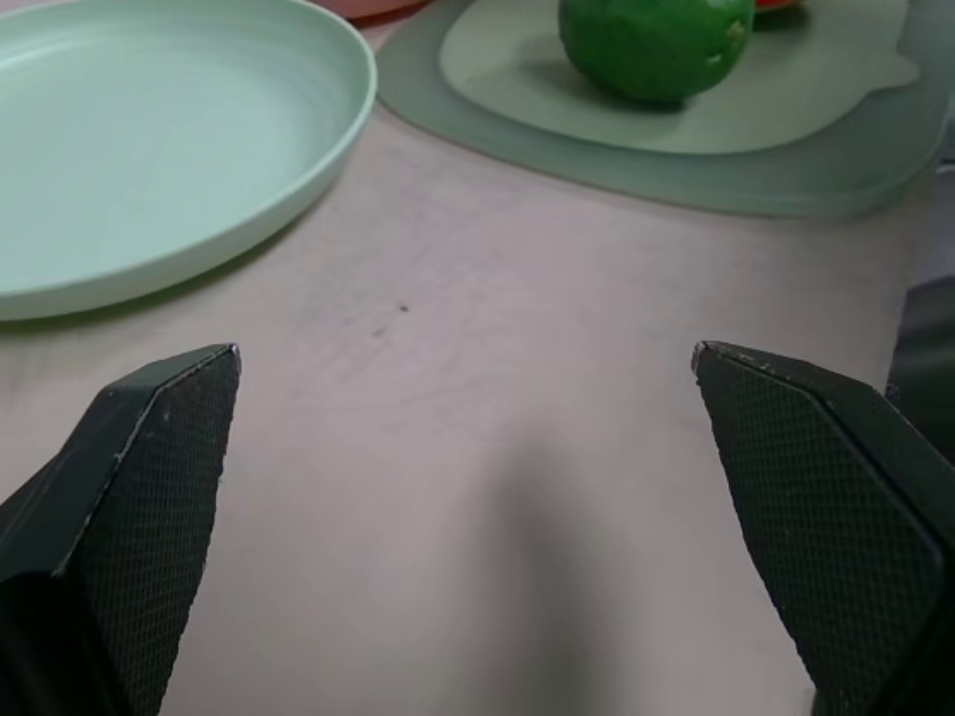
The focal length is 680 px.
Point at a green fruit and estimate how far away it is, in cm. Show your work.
Location: (657, 14)
Edges: (558, 20), (753, 20)
Size in pixels = 753 - 558 = 195 px
Physical size ~ 6.1 cm
Distance = focal length * physical size / size in pixels = 680 * 6.1 / 195 = 21.3 cm
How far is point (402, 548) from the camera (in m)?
0.132
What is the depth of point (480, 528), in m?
0.135
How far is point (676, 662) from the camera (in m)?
0.116
